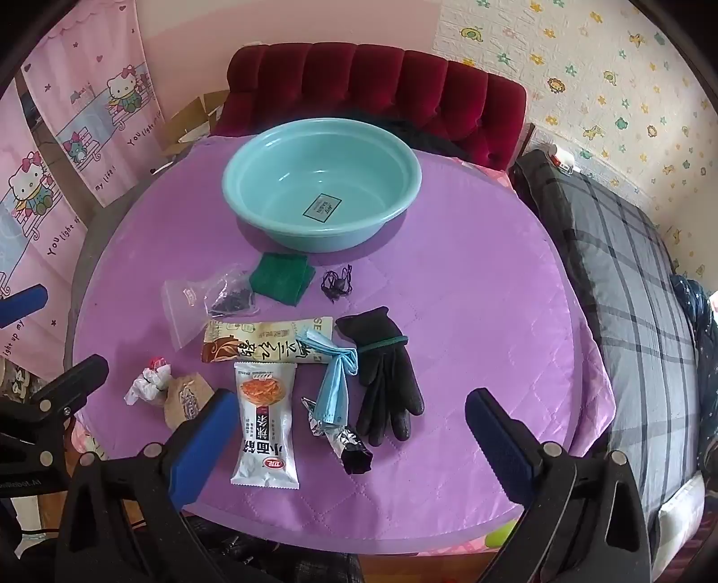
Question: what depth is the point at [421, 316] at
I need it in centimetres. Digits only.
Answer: 33.6

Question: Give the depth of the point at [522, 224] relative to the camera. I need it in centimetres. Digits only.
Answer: 41.4

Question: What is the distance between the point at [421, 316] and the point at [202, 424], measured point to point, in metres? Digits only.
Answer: 0.291

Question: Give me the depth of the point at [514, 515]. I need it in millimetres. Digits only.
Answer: 231

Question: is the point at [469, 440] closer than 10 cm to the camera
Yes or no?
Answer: no

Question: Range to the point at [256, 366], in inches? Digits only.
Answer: 11.5

